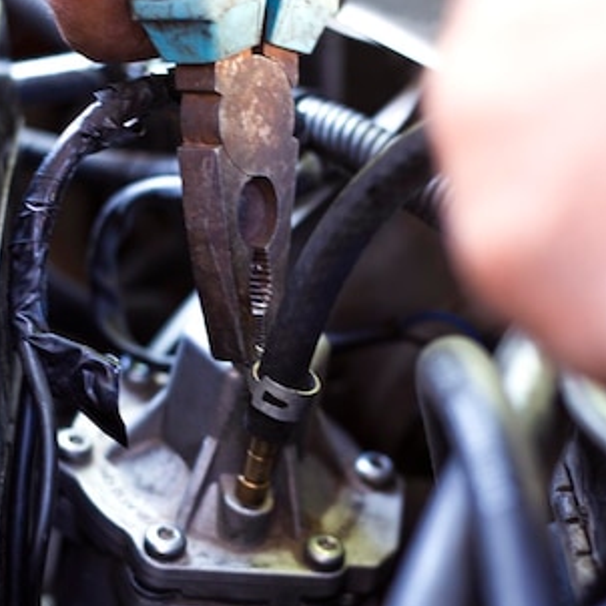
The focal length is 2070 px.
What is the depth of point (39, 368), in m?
0.460
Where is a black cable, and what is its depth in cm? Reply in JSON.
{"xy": [35, 332], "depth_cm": 46.1}
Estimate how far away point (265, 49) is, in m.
0.471
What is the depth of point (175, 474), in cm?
53.4
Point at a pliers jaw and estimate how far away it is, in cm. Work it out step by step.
Position in the image: (237, 193)
Edges: (237, 362), (241, 53)
Size in the image = sqrt((241 - 237)^2 + (362 - 53)^2) = 309 px
True size: about 7.0 cm
Distance from the camera = focal length * true size / size in the image = 2070 * 7.0 / 309 = 46.9 cm
